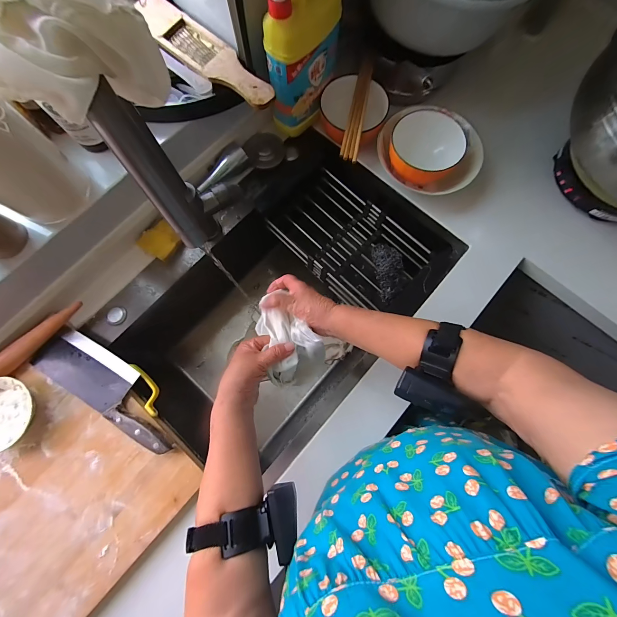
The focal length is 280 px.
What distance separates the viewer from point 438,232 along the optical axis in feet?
1.86

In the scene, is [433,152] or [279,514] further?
[433,152]

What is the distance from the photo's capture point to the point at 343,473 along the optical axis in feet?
1.17

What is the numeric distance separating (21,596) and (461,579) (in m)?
0.63

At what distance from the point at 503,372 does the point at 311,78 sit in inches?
22.09

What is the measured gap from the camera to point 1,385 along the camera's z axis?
441mm

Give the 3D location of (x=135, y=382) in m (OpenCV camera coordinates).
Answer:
(-0.295, 0.127, 0.472)

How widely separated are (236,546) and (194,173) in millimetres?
594

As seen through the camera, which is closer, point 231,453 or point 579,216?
point 231,453

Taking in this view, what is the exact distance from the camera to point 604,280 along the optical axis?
625 mm

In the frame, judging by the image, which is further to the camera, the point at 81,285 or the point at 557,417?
the point at 81,285

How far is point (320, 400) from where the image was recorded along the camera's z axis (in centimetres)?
62.6

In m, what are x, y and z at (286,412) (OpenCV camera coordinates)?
(-0.055, 0.258, 0.685)

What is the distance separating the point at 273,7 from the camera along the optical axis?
389 mm

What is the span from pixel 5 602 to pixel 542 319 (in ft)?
3.79

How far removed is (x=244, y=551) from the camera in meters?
0.28

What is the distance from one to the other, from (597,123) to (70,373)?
946mm

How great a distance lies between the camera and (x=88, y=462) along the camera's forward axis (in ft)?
1.47

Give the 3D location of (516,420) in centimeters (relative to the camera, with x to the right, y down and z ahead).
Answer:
(20.1, 10.8, 26.8)

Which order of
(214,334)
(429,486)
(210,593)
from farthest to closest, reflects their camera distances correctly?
(214,334) > (210,593) > (429,486)

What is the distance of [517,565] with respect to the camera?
15.2cm

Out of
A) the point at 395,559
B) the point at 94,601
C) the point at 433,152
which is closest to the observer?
the point at 395,559

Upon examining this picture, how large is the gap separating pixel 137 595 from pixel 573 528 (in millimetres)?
991
